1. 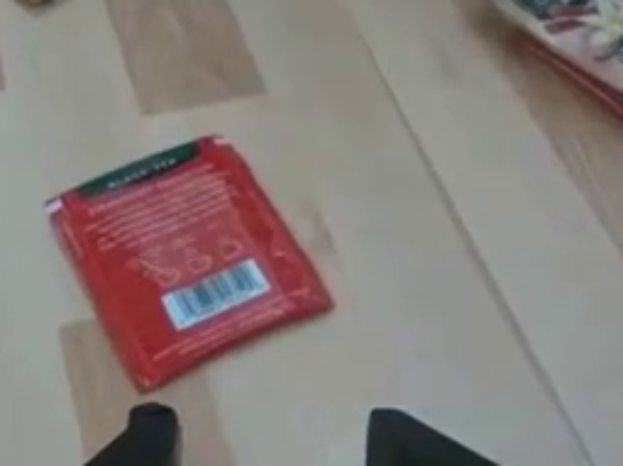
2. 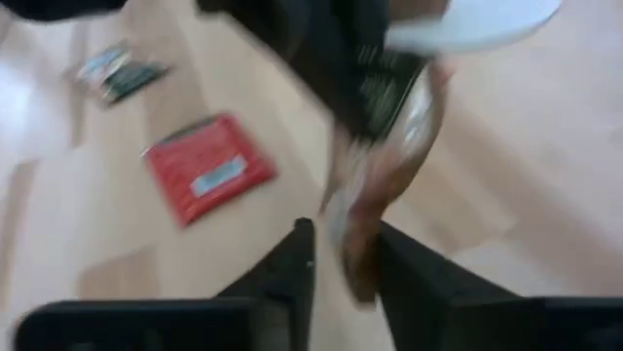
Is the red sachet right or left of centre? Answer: Left
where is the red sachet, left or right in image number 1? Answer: Left
